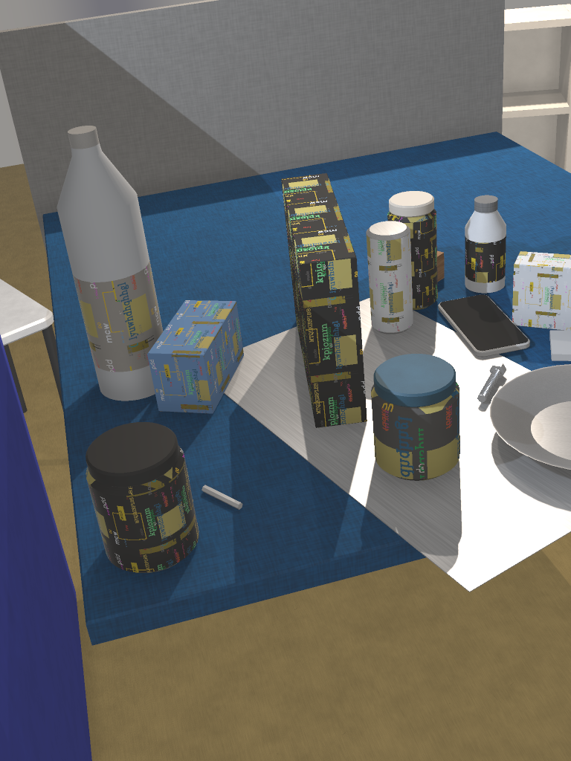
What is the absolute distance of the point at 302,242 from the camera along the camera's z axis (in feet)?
3.120

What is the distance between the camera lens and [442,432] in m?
0.880

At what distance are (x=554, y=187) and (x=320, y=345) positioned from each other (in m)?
0.780

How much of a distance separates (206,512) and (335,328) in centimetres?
22.6

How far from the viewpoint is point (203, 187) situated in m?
1.728

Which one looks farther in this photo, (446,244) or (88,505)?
(446,244)

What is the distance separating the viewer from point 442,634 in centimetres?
193.1

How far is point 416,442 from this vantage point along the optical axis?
2.886 ft

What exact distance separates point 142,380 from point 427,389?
1.230 feet

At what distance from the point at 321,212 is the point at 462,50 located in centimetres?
89.6

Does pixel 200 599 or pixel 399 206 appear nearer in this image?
pixel 200 599

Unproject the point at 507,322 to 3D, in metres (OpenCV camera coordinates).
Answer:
(0.275, -0.071, 1.149)

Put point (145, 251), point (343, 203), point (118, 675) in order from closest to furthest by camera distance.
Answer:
point (145, 251) < point (343, 203) < point (118, 675)

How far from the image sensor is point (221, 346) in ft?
3.512

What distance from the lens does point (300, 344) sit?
1.161 m

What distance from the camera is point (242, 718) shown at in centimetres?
179.9

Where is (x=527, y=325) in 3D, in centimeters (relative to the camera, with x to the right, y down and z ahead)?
(30.1, -6.9, 115.2)
